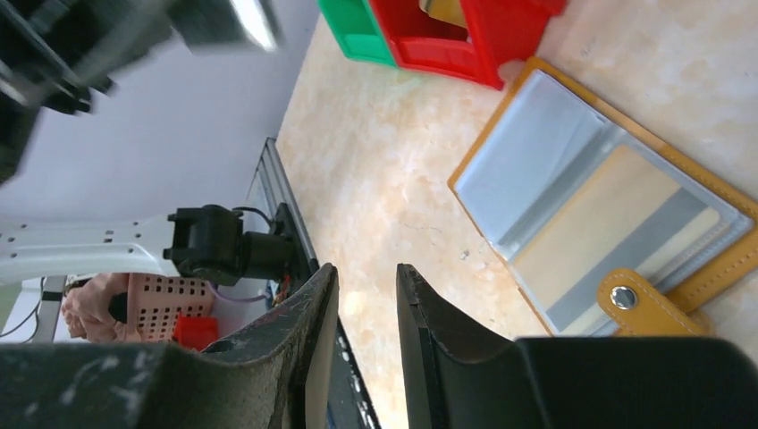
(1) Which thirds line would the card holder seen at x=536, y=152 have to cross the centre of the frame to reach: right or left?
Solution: left
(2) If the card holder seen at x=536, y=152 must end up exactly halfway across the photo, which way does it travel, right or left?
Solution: left
